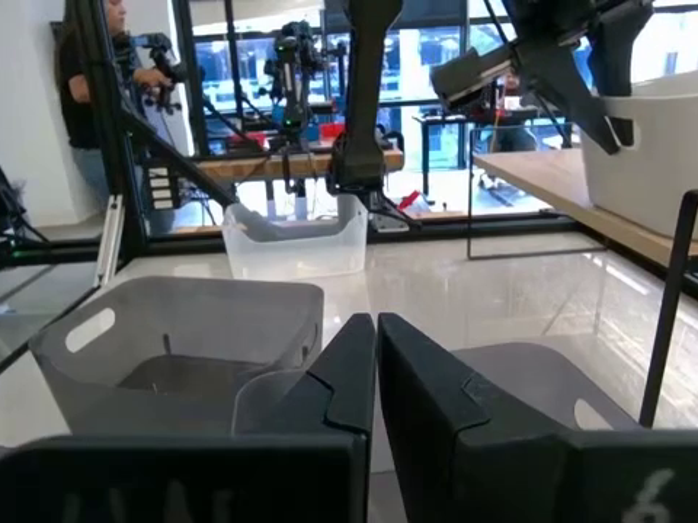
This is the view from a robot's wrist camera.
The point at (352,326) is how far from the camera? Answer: 3.9 inches
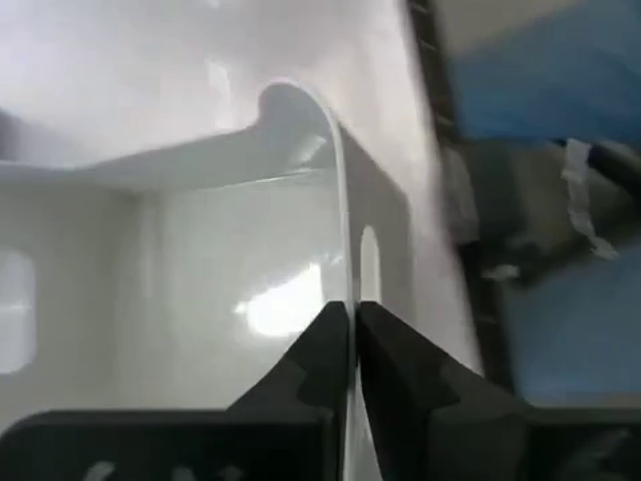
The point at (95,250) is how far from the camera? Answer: 9.0 inches
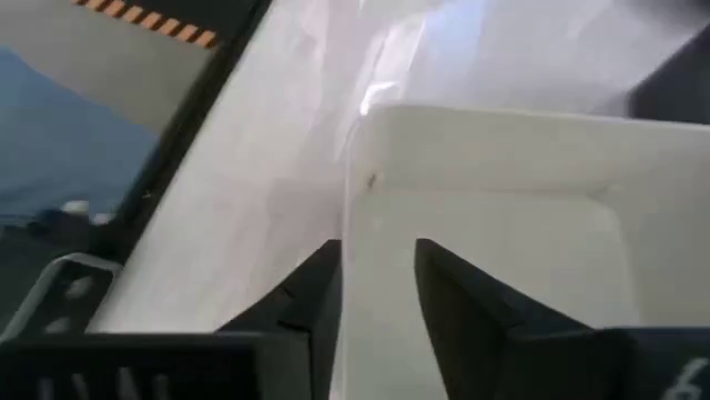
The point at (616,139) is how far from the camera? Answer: 6.7 inches
